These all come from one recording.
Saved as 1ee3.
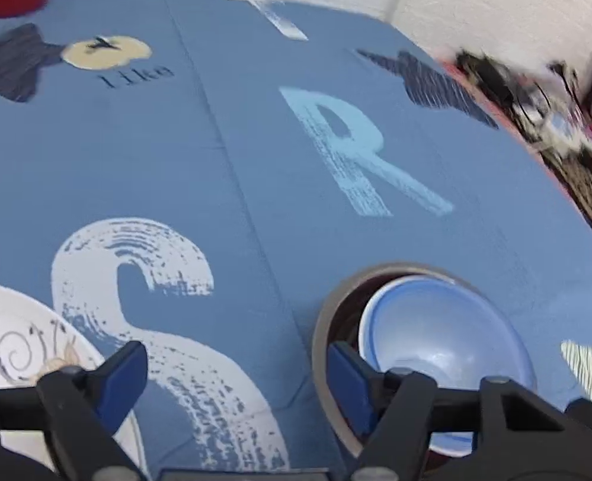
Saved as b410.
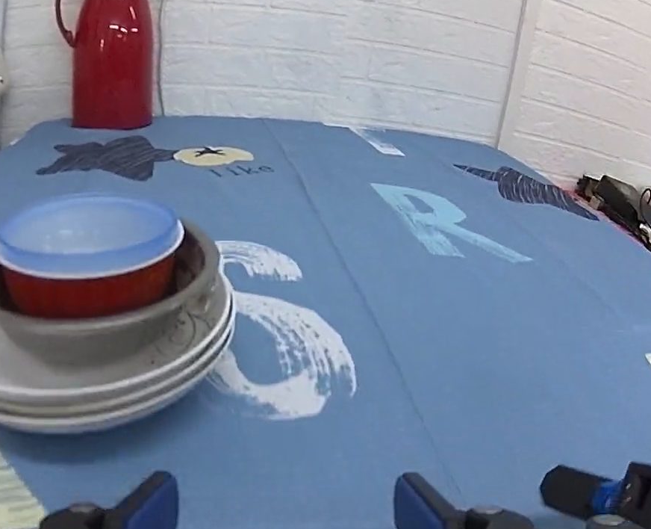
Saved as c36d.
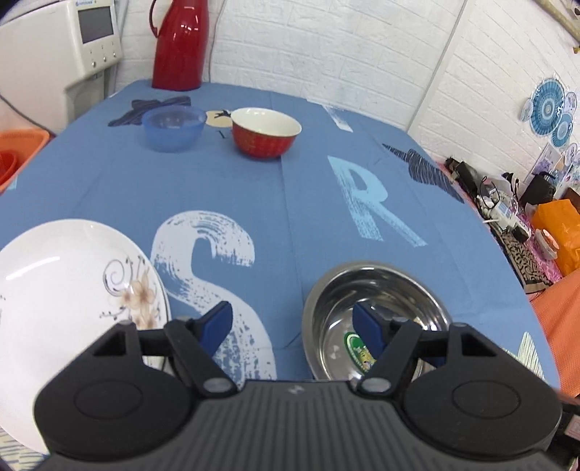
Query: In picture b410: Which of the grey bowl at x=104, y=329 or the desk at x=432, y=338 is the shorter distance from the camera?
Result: The grey bowl is closest.
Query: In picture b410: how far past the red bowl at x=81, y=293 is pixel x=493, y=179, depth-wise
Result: My estimate is 58.7 cm.
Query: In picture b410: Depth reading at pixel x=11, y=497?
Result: 20.7 cm.
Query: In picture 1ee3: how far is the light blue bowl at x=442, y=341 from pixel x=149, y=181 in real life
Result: I'd say 23.9 cm.
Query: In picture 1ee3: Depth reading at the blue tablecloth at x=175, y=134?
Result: About 37.5 cm.
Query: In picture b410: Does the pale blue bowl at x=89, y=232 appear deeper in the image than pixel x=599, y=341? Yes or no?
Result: No
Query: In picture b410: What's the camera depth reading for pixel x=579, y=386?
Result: Somewhere near 35.7 cm.
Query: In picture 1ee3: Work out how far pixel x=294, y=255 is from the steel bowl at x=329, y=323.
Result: Approximately 9.5 cm.
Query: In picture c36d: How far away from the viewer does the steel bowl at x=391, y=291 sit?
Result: The steel bowl at x=391, y=291 sits about 24.1 cm away.
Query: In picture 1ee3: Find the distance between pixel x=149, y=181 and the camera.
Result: Maybe 32.6 cm.
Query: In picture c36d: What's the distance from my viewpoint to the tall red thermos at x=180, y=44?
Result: That's 47.5 cm.
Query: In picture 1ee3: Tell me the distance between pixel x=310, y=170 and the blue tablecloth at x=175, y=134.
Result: About 12.4 cm apart.
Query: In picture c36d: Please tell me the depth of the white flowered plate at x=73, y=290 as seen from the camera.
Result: Roughly 15.6 cm from the viewpoint.
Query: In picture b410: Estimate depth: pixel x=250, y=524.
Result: Estimated at 22.3 cm.
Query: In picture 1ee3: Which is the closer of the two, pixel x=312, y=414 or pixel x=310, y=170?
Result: I'd say pixel x=312, y=414.
